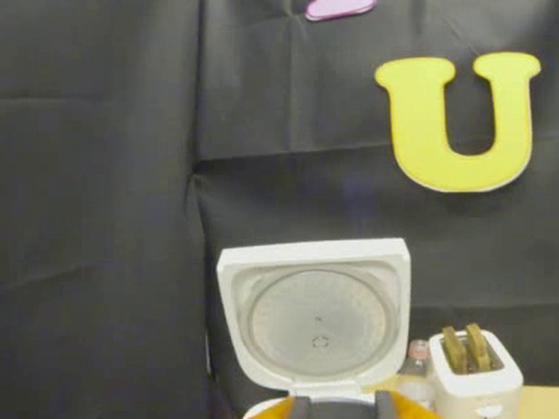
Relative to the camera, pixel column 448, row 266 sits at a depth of 18.2 in.
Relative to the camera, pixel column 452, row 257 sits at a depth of 18.0 in.
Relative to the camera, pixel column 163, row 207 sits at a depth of 22.2 in.
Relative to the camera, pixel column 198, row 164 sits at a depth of 24.2 in.
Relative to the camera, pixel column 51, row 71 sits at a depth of 16.7 in.
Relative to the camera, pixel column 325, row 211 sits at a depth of 20.8 in.
